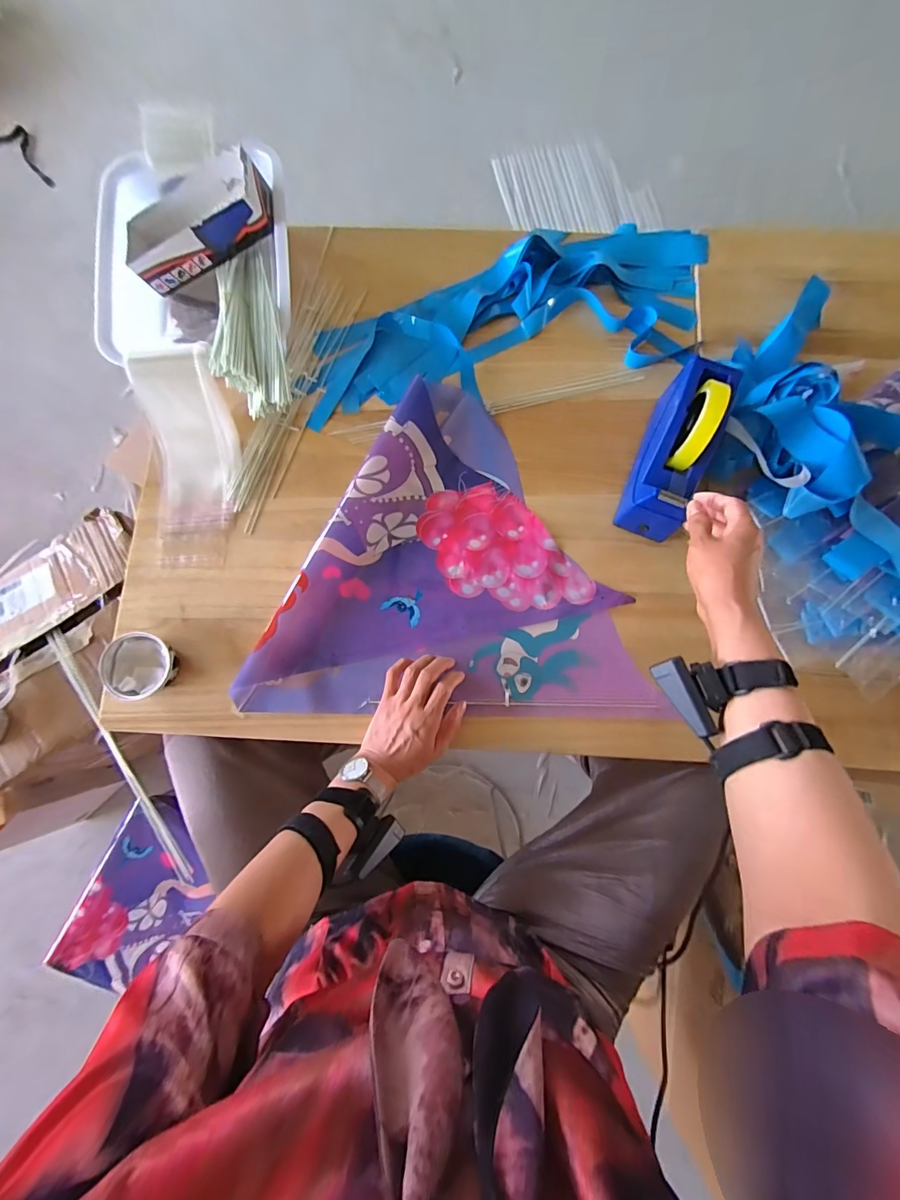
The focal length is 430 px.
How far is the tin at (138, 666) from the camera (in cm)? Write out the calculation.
Edges: (98, 666), (178, 666)
Physical span ≈ 10.0 cm
Span in pixels = 178 - 98 = 80 px
Depth = focal length × physical span / span in pixels = 430 × 10.0 / 80 = 53.8 cm
